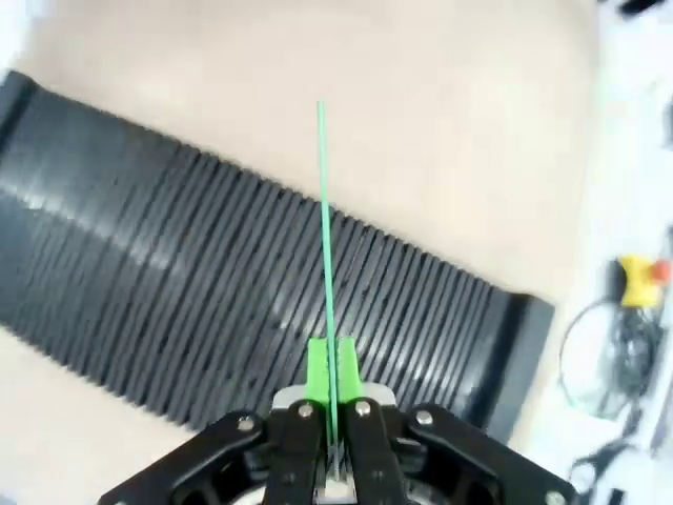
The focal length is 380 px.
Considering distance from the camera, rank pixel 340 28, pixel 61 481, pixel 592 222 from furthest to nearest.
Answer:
pixel 592 222, pixel 340 28, pixel 61 481

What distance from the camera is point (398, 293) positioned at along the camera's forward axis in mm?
263

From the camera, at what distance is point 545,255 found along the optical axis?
0.322m

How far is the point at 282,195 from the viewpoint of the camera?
256 millimetres

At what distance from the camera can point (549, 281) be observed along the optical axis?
0.320 metres

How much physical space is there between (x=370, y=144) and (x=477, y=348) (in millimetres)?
179

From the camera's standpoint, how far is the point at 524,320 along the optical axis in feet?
0.855

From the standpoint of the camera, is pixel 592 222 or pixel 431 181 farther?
pixel 592 222

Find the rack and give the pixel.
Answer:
(190,273)

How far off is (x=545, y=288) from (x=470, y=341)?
0.111 meters

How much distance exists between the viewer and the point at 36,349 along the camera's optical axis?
0.209 m

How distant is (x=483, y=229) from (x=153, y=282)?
0.857 ft

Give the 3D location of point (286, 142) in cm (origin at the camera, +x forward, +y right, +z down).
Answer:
(28.0, -3.8, -8.8)

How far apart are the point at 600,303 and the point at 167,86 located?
0.663 metres

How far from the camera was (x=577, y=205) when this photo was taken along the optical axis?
337mm

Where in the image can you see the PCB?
(325, 211)

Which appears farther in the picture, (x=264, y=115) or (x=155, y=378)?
(x=264, y=115)

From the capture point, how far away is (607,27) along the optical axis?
53.9 cm

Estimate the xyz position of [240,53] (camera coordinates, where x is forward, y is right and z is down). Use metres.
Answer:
(0.278, -0.080, -0.170)
